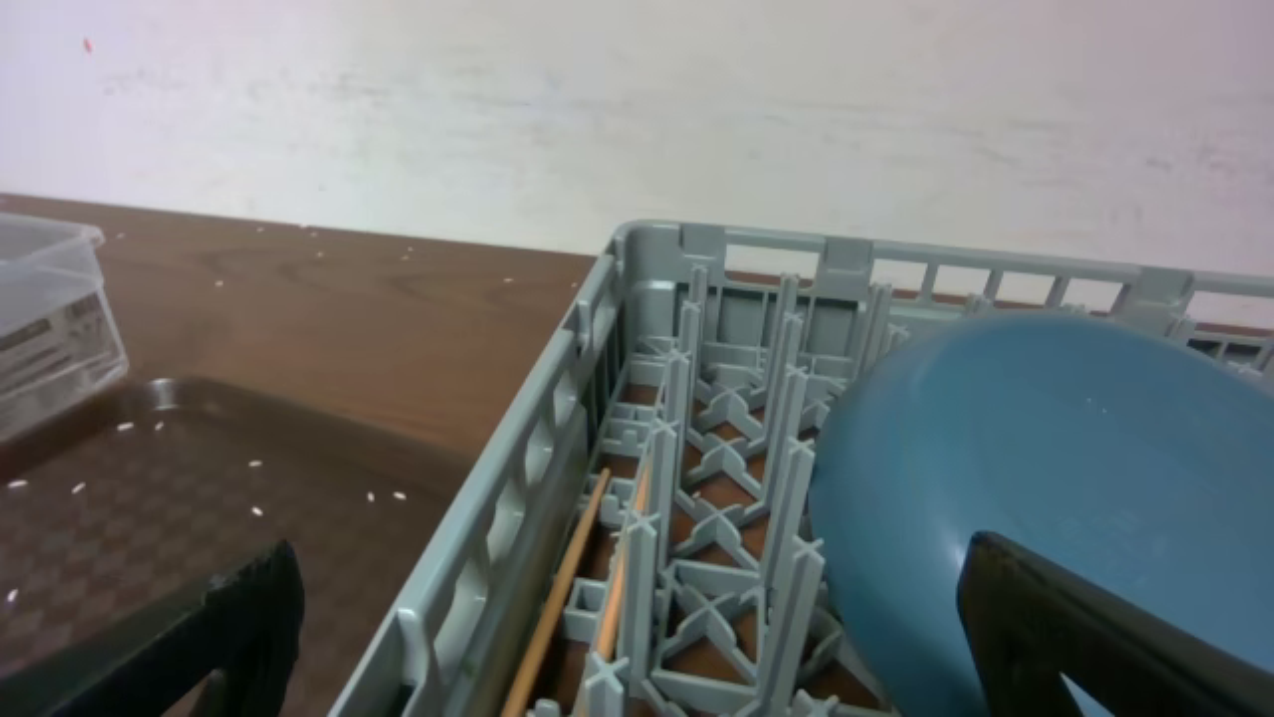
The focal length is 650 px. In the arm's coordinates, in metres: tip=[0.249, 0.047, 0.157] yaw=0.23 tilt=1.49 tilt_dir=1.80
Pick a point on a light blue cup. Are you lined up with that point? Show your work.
Light blue cup: pixel (1046, 429)
Where the gripper would land if it went straight down: below the picture
Error right in the picture ~ 0.140 m
Error up in the picture ~ 0.113 m
Picture right, in the arm's axes = (cos(yaw), sin(yaw)) = (cos(0.23), sin(0.23)) = (0.974, 0.228)
Picture up, in the arm's axes = (-sin(yaw), cos(yaw)) = (-0.228, 0.974)
Move = error right * picture right + error up * picture up = 0.140 * (0.974, 0.228) + 0.113 * (-0.228, 0.974) = (0.111, 0.142) m
Goal = tip + move = (0.249, 0.047) + (0.111, 0.142) = (0.360, 0.189) m
Distance to move = sqrt(0.111**2 + 0.142**2) = 0.180 m
Lined up (within 0.02 m)? 0.180 >= 0.02, so no
